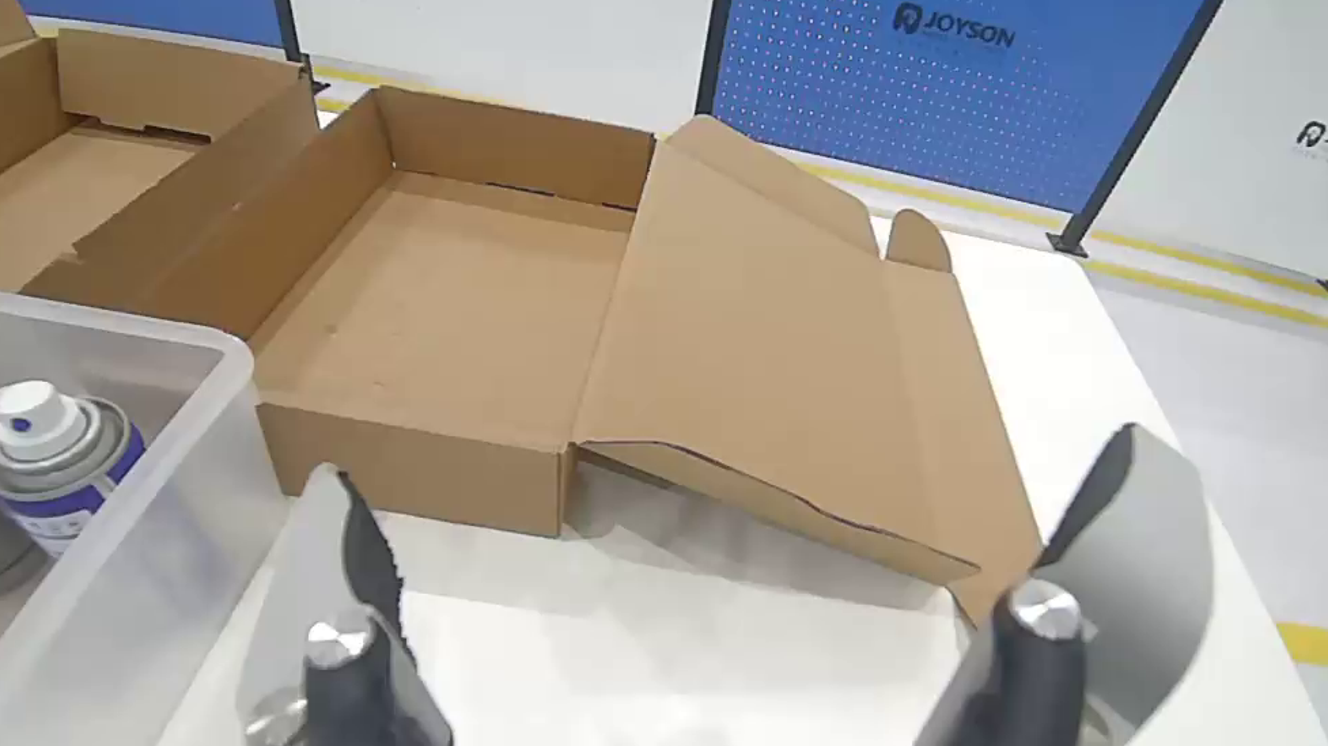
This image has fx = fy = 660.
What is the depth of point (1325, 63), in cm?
187.3
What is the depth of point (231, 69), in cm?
46.1
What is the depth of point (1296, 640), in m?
1.30
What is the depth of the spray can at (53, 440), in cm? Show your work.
Physical size ≈ 4.0 cm
Opposite edges: (4, 505), (87, 398)
Apparent size = √((87 − 4)² + (505 − 398)²) = 135 px
Distance from the camera = focal length × physical size ÷ apparent size = 660 × 4.0 ÷ 135 = 19.6 cm
